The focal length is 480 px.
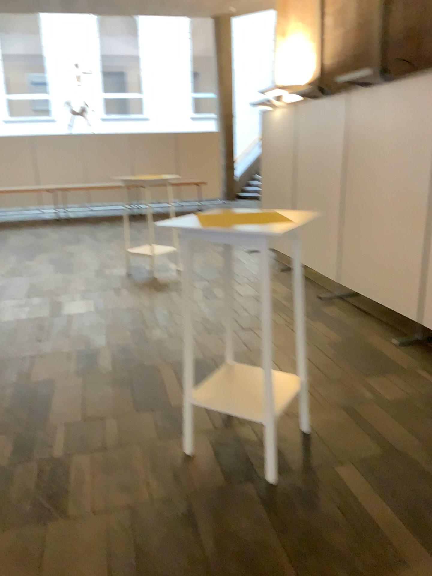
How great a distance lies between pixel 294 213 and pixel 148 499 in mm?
1440

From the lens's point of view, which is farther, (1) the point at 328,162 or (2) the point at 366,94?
(1) the point at 328,162

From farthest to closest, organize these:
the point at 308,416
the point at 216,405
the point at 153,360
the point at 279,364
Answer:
the point at 153,360
the point at 279,364
the point at 308,416
the point at 216,405

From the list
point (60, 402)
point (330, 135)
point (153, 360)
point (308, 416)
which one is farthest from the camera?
point (330, 135)

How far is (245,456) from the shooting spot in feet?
7.89

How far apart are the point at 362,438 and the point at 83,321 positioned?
2.77 metres

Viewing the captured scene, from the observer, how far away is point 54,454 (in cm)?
247

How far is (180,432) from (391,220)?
96.6 inches

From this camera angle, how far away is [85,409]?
289 cm

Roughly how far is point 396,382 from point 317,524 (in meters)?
1.41

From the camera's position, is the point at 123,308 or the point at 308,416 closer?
the point at 308,416

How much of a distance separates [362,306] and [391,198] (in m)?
1.12

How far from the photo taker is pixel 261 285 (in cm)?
209

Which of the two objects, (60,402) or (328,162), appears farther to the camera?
(328,162)

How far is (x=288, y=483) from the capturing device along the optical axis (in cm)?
220

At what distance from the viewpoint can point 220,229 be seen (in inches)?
81.5

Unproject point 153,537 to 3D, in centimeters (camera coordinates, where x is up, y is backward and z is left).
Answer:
(-101, -192, 26)

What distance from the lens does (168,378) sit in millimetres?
3260

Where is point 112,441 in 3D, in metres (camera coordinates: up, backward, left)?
(-0.83, -2.57, 0.56)

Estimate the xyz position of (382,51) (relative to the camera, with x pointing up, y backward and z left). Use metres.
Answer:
(2.08, -4.24, -1.47)

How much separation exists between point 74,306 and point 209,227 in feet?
9.96

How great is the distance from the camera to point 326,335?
3.90 metres

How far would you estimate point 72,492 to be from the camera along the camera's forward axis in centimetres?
219
